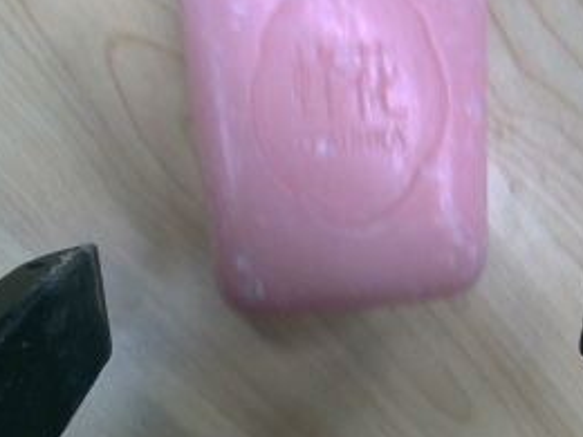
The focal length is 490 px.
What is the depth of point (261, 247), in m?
0.08
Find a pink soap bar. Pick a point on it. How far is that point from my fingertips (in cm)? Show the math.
Where the fingertips would meet: pixel (355, 283), depth ~ 11.2 cm
Pink soap bar: pixel (337, 61), depth ~ 7.8 cm
Ahead = object depth - fingertip depth = 7.8 - 11.2 = -3.4 cm
Right of the fingertips ~ -0.6 cm
Down from the fingertips ~ -3.8 cm
Straight-line distance = sqrt(ahead**2 + right**2 + down**2) = sqrt((-3.4)**2 + (-0.6)**2 + (-3.8)**2) = 5.1 cm
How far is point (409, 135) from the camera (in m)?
0.08
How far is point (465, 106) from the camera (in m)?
0.08
